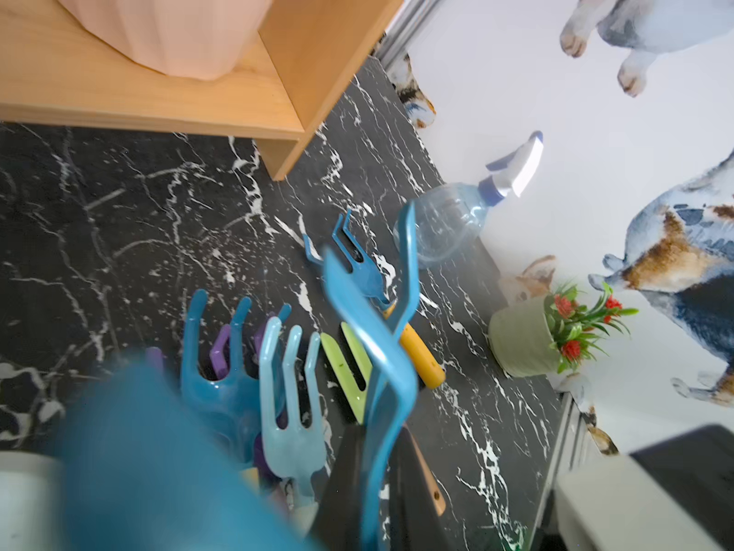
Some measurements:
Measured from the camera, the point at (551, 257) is 528 mm away.
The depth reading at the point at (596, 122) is 440 mm.
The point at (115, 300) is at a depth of 208 mm.
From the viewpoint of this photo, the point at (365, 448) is 83 mm away.
